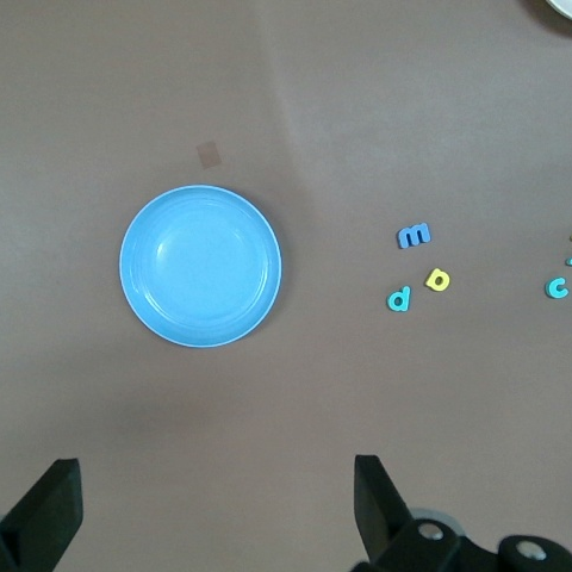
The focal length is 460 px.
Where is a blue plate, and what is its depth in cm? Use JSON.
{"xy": [199, 261], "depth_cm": 57.6}
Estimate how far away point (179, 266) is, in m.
0.58
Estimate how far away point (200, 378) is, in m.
0.60
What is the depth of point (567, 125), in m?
0.55
